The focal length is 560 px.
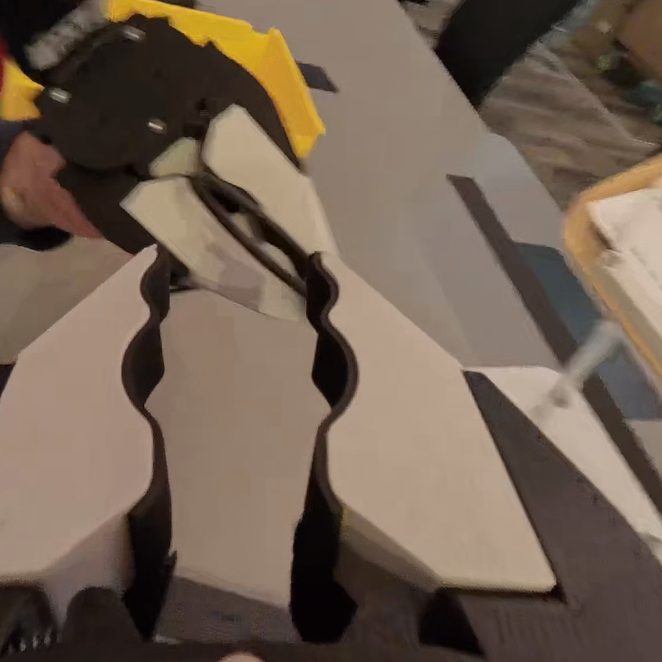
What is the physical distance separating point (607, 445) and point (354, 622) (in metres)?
0.58

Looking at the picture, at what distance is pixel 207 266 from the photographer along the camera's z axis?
8.42 inches

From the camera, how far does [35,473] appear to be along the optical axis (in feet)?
0.23

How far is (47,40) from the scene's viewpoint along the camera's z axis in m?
0.18

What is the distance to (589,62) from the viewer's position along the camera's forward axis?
13.321ft

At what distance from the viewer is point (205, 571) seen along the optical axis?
35.1cm

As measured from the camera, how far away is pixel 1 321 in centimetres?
38.5

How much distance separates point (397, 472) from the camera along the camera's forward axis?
0.08 m

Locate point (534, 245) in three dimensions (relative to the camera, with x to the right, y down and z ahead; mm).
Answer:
(251, -112, 778)

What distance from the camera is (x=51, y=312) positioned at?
1.340ft

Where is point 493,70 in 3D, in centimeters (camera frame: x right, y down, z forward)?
(32.8, -55.9, 124.8)

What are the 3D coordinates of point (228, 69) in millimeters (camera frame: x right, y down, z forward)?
(-45, -109, 224)

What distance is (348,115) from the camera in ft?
2.69

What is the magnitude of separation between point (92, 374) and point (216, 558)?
310 millimetres
